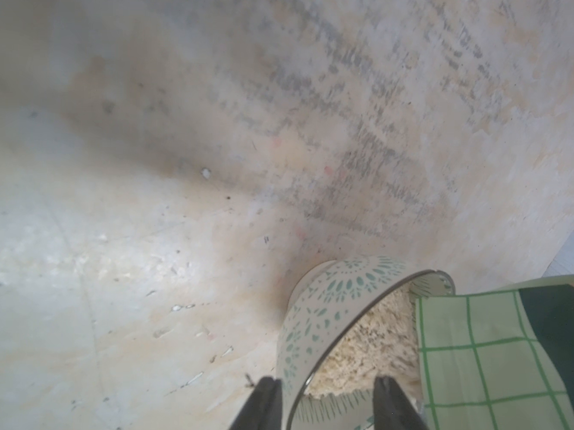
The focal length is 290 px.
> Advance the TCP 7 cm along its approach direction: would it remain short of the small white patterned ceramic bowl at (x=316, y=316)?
no
